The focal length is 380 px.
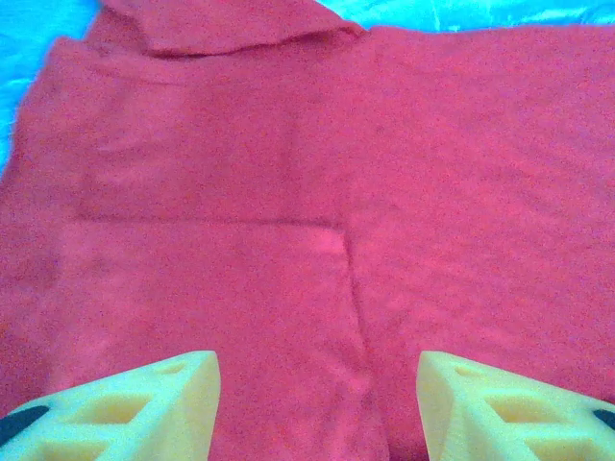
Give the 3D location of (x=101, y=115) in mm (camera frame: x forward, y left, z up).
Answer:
(240, 135, 74)

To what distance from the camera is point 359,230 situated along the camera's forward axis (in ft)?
0.77

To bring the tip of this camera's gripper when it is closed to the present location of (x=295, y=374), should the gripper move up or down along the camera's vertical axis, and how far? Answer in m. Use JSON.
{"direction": "down", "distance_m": 0.048}

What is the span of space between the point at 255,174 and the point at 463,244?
0.14 metres

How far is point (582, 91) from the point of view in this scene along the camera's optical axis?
0.841 ft

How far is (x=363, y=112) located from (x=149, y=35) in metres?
0.15

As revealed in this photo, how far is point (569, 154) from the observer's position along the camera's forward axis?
0.816 feet

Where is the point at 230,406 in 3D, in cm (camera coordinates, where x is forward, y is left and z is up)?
(21.5, 4.7, -10.1)

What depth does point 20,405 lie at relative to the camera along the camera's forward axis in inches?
8.28

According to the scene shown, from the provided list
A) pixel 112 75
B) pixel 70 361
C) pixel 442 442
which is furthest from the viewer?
pixel 112 75

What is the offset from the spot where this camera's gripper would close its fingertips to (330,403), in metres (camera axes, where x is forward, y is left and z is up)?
(0.124, -0.009, -0.065)

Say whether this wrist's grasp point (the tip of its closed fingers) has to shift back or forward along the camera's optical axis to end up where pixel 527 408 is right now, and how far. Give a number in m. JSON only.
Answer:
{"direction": "back", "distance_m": 0.023}

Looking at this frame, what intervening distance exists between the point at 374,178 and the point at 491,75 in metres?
0.11

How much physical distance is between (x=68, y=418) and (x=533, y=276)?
0.25 meters

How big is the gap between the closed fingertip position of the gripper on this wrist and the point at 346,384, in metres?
0.14

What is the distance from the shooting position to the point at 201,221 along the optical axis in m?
0.23

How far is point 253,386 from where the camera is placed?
21.7cm

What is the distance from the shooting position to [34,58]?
0.24m

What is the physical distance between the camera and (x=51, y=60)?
24.4cm

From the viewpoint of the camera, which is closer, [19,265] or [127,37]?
[19,265]

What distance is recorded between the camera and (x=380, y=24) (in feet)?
0.85

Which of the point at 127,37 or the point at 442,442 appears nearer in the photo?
the point at 442,442

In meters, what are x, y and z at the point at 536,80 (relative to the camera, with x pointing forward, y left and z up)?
(0.256, -0.154, 0.104)

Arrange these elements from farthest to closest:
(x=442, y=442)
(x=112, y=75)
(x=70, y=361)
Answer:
(x=112, y=75)
(x=70, y=361)
(x=442, y=442)

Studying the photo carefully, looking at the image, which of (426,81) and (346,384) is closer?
(346,384)

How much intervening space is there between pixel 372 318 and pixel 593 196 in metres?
0.17

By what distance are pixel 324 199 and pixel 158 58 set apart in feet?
0.48
